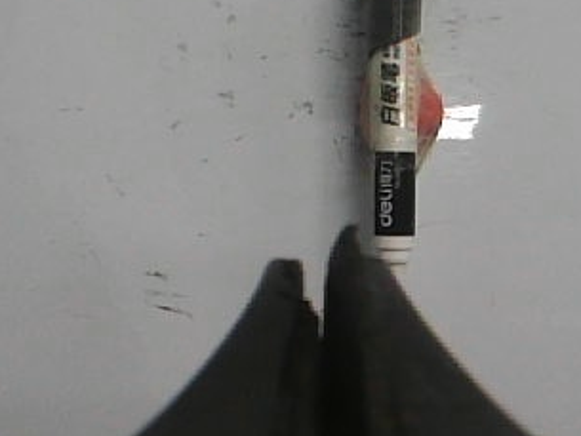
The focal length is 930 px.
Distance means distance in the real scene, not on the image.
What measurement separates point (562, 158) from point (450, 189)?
41 mm

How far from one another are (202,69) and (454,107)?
9.2 centimetres

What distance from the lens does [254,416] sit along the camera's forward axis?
81 millimetres

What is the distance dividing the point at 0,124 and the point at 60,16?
44 mm

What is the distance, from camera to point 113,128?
338 millimetres

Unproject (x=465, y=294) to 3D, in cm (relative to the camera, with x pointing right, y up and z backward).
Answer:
(6.2, -2.7, -33.2)

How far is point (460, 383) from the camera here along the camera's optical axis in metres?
0.087

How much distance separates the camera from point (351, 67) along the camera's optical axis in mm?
332

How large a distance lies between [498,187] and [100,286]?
145 mm

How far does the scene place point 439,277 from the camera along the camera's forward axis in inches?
13.07

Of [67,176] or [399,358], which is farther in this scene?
[67,176]

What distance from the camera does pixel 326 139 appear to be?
0.333 m

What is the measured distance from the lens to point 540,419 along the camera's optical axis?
0.331 meters

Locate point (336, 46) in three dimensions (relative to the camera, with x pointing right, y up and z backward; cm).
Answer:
(1.6, 6.2, -33.2)

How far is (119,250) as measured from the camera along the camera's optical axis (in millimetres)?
338

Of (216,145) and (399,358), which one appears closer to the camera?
(399,358)

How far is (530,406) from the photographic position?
1.085 ft

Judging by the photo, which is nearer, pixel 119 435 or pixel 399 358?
pixel 399 358

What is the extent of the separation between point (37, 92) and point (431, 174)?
0.475 feet

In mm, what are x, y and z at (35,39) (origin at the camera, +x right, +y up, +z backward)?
(-92, 65, -338)
